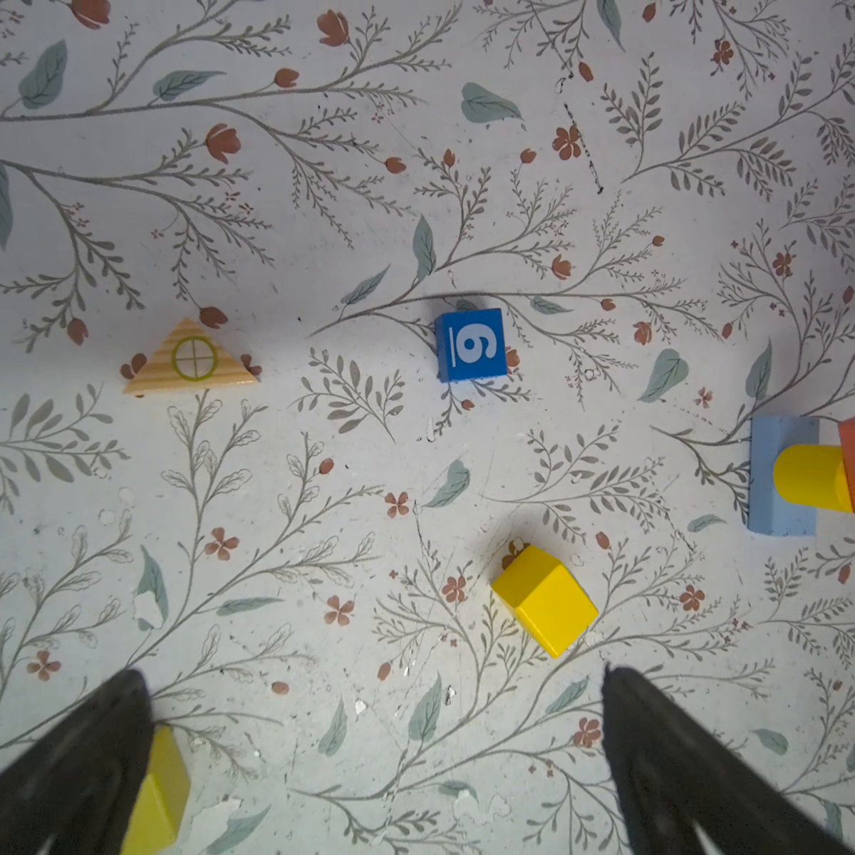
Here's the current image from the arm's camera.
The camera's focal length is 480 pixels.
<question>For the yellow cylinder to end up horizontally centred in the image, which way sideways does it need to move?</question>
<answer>left</answer>
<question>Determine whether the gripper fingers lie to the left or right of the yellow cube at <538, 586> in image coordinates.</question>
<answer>left</answer>
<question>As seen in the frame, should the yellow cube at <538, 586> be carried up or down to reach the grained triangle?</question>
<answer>up</answer>
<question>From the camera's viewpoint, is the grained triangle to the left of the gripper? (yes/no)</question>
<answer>yes</answer>
